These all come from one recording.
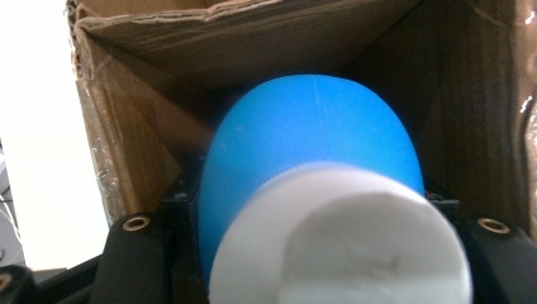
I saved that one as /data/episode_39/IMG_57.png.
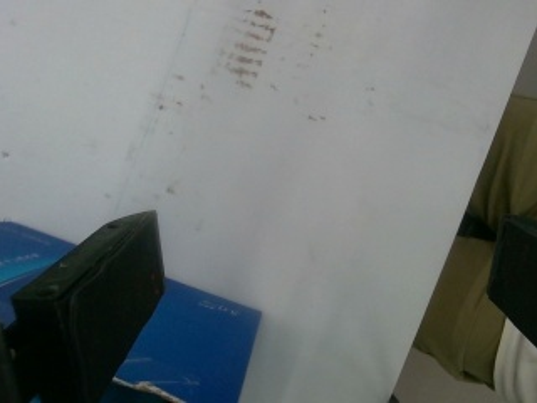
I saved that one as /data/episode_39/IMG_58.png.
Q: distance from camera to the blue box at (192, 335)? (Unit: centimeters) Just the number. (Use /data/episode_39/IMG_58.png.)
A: 24.6
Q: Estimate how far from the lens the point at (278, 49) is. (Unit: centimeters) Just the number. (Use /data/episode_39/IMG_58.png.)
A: 33.2
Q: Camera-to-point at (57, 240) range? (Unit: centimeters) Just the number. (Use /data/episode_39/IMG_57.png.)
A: 26.2
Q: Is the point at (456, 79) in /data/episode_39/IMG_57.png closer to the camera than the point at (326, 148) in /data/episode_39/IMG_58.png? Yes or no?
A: Yes.
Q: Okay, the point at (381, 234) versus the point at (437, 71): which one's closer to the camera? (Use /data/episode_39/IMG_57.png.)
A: point at (381, 234)
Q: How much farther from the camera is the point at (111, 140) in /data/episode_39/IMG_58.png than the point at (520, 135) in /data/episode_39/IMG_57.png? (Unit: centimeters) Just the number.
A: 27.7
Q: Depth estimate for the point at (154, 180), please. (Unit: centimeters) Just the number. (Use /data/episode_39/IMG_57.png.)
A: 7.7
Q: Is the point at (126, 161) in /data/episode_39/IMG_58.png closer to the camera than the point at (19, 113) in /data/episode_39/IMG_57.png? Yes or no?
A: No.
